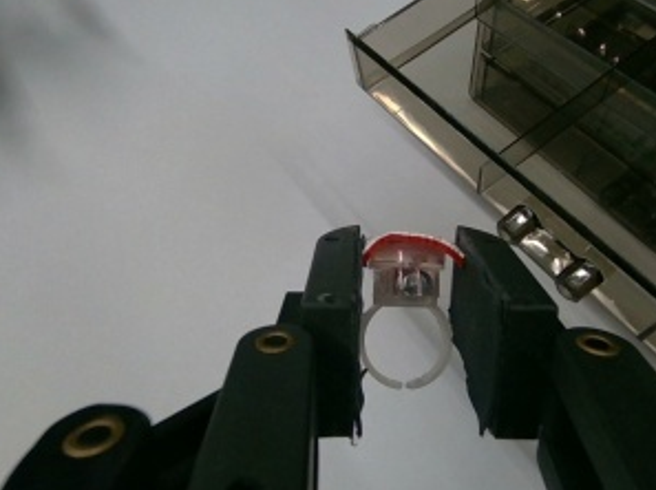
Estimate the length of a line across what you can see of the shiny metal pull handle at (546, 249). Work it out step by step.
Physical size ~ 3.2 cm
Endpoints: (509, 213), (588, 290)
Size in the image = sqrt((588 - 509)**2 + (290 - 213)**2) = 110 px
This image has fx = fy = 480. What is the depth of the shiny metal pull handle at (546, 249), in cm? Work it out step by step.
Depth = focal length * physical size / size in the image = 480 * 3.2 / 110 = 14.0 cm
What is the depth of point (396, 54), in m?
0.202
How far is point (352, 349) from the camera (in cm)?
7.3
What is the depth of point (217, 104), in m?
0.312
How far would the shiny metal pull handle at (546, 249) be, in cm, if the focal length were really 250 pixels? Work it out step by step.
Depth = focal length * physical size / size in the image = 250 * 3.2 / 110 = 7.3 cm
